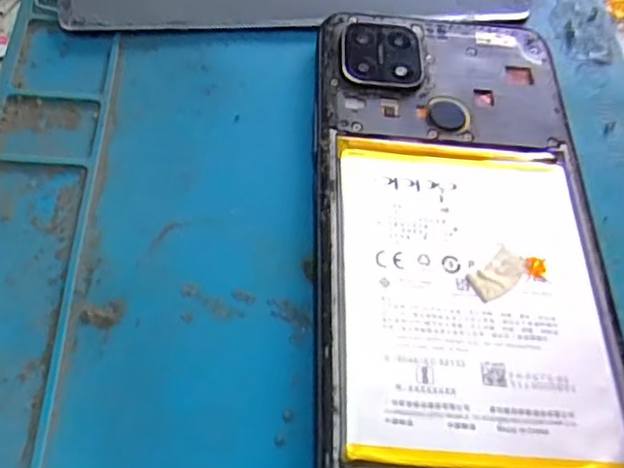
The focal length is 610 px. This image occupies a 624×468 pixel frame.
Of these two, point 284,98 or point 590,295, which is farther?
point 284,98

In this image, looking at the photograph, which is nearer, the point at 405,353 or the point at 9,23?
the point at 405,353

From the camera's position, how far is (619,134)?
7.79 inches

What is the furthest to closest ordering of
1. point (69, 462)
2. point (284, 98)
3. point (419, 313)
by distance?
point (284, 98) → point (419, 313) → point (69, 462)

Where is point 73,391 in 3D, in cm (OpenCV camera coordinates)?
(-5.5, 3.6, 13.5)

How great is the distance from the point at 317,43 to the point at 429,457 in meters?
0.124

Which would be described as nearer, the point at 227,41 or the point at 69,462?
the point at 69,462

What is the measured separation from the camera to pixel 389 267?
15.5 centimetres

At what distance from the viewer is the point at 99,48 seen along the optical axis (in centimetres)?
18.5

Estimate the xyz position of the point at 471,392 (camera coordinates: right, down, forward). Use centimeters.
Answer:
(3.5, 3.6, 14.2)

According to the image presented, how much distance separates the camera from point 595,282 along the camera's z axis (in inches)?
6.37

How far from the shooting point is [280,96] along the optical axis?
0.187 m

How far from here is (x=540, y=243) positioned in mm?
165

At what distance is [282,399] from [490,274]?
0.060 m

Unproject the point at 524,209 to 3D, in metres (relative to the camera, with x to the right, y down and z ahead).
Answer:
(0.056, -0.006, 0.170)

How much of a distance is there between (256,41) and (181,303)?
0.092 m

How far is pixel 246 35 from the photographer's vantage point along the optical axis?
195 mm

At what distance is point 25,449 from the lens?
0.418ft

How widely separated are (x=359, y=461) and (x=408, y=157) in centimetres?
8.2

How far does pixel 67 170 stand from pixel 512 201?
0.397 ft

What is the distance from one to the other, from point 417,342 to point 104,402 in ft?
0.240

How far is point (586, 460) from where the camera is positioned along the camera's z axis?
0.449 ft

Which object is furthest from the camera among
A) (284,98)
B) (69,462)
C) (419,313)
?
(284,98)
